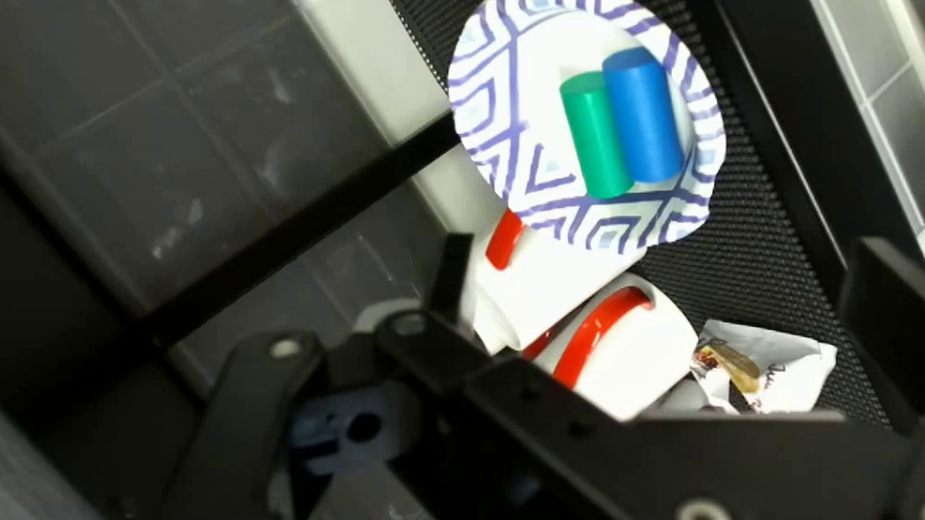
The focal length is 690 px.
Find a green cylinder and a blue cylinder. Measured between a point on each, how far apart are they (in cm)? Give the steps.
Green cylinder: at (595, 136), depth ≈ 33.2 cm
Blue cylinder: at (643, 118), depth ≈ 31.4 cm
Offset in the image plane ≈ 2.1 cm
Depth offset = 33.2 - 31.4 = 1.8 cm
Distance = √(offset in the image plane² + depth offset²) = √(2.1² + 1.8²) = 2.8 cm
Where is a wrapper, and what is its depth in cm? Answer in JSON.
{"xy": [774, 364], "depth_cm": 38.5}
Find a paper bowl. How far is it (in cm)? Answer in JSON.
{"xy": [532, 66], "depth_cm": 35.3}
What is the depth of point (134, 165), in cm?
47.2
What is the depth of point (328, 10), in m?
0.530
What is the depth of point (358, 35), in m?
0.541
